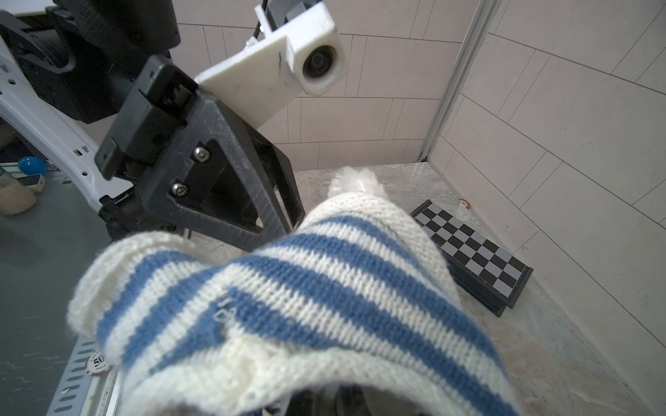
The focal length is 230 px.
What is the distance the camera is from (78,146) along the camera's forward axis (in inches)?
12.32

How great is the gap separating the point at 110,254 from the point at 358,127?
0.730m

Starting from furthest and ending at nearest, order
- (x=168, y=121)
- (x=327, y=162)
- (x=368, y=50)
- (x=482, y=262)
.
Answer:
1. (x=327, y=162)
2. (x=368, y=50)
3. (x=482, y=262)
4. (x=168, y=121)

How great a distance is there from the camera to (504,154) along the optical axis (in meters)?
0.567

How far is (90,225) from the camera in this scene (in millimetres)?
496

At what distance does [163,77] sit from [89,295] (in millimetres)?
98

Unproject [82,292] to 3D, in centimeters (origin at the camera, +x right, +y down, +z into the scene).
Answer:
(-6.7, 1.8, 6.5)

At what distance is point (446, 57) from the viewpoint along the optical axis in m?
0.633

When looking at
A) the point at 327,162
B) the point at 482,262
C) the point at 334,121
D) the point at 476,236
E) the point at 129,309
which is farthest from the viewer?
the point at 327,162

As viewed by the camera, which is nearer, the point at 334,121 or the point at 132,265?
the point at 132,265

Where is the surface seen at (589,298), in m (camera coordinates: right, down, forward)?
(0.507, 0.130, 0.441)

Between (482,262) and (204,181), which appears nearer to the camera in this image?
(204,181)

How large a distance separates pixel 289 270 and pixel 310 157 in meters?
0.714

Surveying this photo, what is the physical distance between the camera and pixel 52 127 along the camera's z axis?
297 mm

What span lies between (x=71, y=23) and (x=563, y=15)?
72.0 centimetres

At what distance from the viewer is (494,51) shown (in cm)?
56.9

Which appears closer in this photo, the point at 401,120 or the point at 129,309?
the point at 129,309

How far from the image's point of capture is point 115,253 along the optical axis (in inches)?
2.69

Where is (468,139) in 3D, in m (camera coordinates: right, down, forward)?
(0.417, -0.222, 0.661)

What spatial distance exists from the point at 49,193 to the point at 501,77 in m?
1.090

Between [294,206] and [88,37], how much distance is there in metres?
0.158

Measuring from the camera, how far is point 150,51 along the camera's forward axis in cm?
15.3

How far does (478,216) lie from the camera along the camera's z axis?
0.641 m
